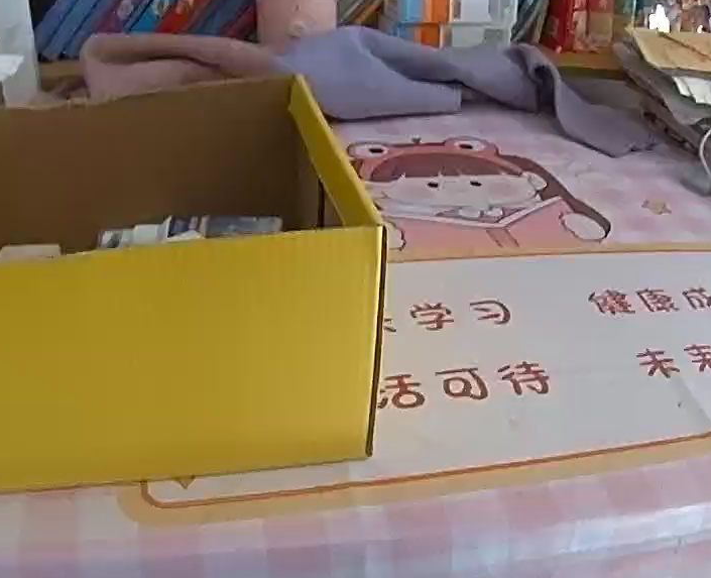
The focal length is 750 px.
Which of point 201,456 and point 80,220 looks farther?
point 80,220

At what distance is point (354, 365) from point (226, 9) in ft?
2.095

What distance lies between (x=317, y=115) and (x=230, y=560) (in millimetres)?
226

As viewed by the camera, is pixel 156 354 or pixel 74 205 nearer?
pixel 156 354

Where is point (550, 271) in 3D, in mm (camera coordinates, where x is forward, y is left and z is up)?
(499, -132, 14)

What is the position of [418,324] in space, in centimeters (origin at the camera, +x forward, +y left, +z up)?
(43.7, -3.6, -2.0)

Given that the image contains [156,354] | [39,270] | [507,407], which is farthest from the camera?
[507,407]

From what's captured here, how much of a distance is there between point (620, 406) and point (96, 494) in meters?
0.270

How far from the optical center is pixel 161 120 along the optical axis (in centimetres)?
44.5

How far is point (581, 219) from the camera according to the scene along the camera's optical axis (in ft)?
1.884

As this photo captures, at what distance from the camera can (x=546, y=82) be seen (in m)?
0.768

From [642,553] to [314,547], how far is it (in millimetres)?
164

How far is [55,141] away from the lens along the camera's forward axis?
436 mm

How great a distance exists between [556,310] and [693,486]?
0.154 metres

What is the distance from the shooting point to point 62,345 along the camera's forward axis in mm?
271

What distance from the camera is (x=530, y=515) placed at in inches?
12.44

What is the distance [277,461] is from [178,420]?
0.051 metres

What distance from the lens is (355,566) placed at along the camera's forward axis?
302mm

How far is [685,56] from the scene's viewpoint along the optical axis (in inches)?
28.63

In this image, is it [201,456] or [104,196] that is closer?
[201,456]

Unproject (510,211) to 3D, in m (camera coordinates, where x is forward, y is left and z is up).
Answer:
(0.576, -0.120, 0.062)

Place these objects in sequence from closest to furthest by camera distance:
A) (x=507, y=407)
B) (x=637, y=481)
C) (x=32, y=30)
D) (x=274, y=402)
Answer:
(x=274, y=402)
(x=637, y=481)
(x=507, y=407)
(x=32, y=30)

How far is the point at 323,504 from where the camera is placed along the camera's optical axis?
1.034 ft
